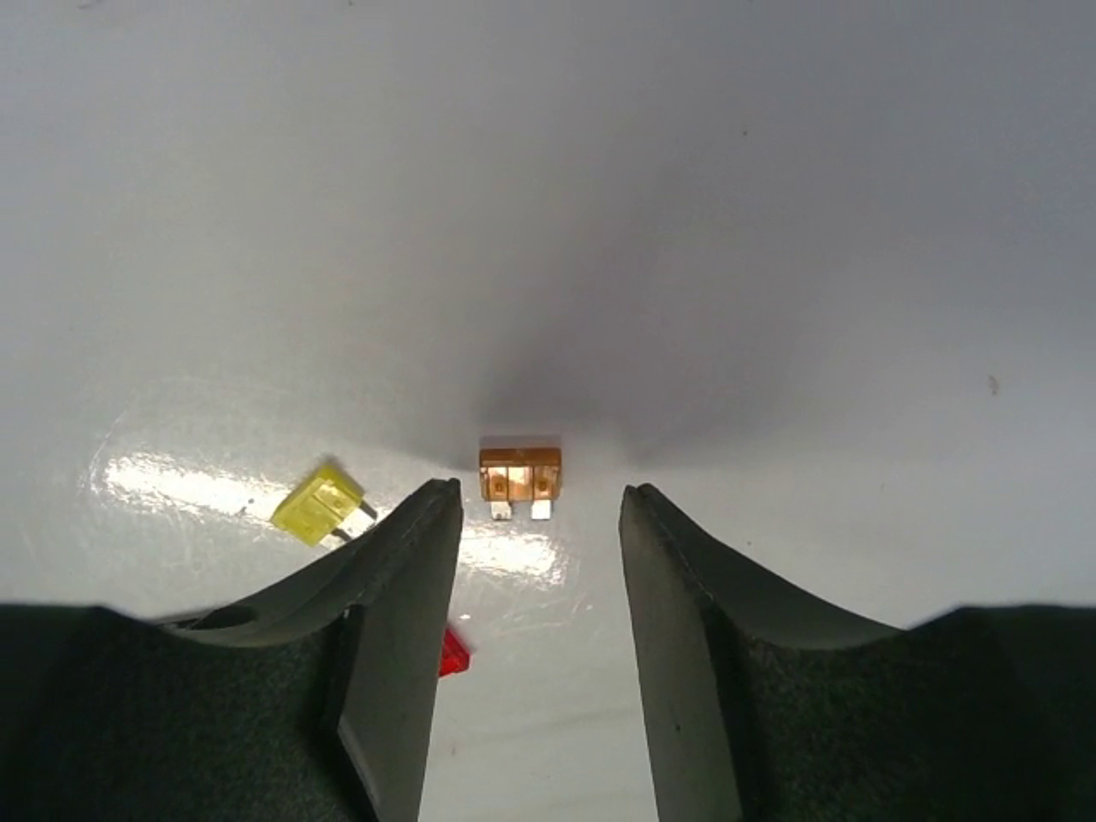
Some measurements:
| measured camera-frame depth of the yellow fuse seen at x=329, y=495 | 6 in |
